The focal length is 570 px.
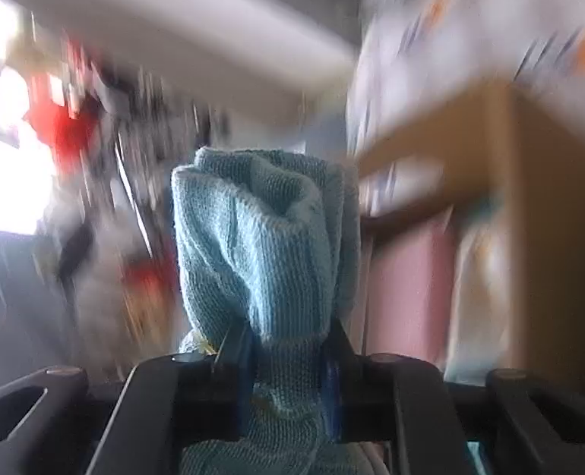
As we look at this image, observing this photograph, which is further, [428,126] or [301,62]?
[301,62]

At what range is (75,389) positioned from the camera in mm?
81

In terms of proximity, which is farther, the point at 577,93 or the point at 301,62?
the point at 301,62

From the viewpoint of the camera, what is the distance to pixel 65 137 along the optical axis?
244.1 cm

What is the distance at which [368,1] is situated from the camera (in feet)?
5.373

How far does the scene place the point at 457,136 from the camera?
33.5 cm

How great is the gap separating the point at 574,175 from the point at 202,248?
0.251m

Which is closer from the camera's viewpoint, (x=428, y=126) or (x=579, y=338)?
(x=579, y=338)

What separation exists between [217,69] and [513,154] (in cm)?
172.9

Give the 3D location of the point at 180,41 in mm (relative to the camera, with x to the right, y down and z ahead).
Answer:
(-377, -658, 1799)

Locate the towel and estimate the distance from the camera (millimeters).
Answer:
(267,253), 104 millimeters

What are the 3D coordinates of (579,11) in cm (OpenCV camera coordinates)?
(22.6, -17.5, 37.7)

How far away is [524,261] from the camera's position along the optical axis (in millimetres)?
239

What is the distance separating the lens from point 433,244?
38.9 cm

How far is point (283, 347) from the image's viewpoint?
0.357 feet

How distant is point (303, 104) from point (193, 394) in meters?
1.913

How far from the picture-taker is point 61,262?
2297 millimetres

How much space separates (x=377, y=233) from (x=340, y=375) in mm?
361
